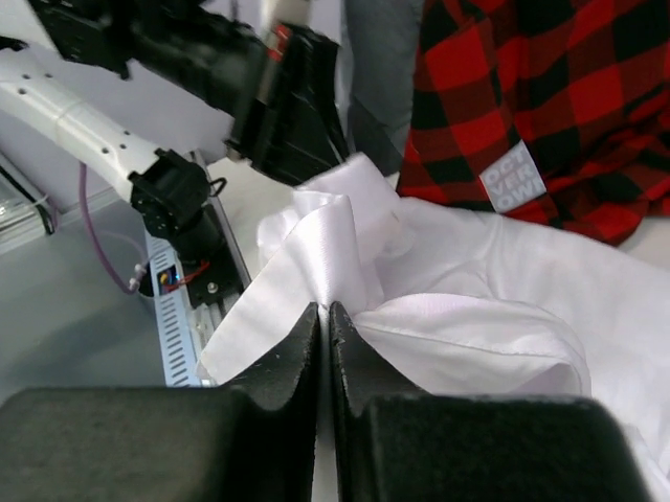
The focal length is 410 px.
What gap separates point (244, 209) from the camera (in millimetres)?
639

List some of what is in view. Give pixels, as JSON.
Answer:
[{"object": "shirt", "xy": [471, 303]}]

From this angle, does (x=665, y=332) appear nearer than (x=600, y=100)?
Yes

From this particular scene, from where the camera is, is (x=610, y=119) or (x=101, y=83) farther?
(x=101, y=83)

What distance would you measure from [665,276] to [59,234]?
859 millimetres

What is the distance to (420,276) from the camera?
41.7cm

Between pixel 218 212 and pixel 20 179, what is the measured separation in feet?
1.18

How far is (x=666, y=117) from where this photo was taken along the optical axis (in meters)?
0.48

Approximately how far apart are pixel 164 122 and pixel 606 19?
681mm

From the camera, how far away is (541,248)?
0.40 metres

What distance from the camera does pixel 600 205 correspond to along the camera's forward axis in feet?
1.40

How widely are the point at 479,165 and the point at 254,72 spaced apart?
8.29 inches

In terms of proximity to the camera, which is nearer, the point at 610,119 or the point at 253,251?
the point at 610,119

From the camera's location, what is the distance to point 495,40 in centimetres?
31.2

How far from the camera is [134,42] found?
30.3cm

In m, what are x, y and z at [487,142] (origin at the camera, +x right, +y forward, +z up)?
(0.128, 0.343, 0.094)

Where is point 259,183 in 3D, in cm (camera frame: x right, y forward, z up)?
(-12.5, 67.6, 11.7)

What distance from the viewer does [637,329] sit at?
0.34 m
